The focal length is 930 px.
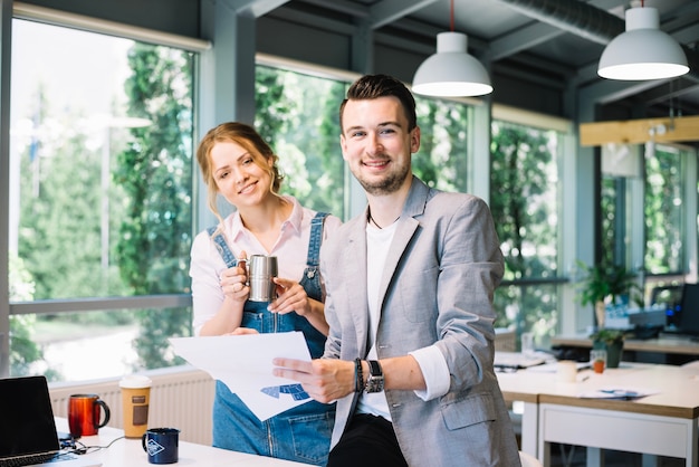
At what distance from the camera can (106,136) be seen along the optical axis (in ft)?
18.2

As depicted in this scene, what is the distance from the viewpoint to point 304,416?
2.96m

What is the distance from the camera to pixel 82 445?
2990mm

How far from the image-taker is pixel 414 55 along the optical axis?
8.09m

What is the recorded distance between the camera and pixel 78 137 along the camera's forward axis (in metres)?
5.40

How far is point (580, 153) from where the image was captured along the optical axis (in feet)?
34.1

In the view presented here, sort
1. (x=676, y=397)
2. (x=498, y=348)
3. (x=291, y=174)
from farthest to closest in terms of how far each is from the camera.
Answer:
(x=498, y=348) → (x=291, y=174) → (x=676, y=397)

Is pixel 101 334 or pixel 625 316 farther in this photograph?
pixel 625 316

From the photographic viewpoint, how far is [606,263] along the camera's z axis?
10898 mm

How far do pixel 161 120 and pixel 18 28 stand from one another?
1092 mm

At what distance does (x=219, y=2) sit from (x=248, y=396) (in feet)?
13.1

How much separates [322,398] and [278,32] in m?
4.83

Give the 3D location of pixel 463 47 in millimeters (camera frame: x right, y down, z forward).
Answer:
(664, -1079, 5375)

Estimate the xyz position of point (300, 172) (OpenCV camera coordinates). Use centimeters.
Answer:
(-36, -45, 689)

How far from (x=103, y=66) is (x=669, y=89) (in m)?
8.09

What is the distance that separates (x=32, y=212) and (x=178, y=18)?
1671 millimetres

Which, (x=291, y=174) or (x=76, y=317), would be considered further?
(x=291, y=174)

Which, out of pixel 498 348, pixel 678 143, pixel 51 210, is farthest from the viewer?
pixel 678 143

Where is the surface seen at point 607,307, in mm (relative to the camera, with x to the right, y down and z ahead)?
(2426, 697, 8695)

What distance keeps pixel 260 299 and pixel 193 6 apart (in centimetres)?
375

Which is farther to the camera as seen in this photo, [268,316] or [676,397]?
[676,397]

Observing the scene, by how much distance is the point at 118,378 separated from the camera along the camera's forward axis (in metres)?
5.30

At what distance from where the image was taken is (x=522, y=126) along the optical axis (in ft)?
31.9
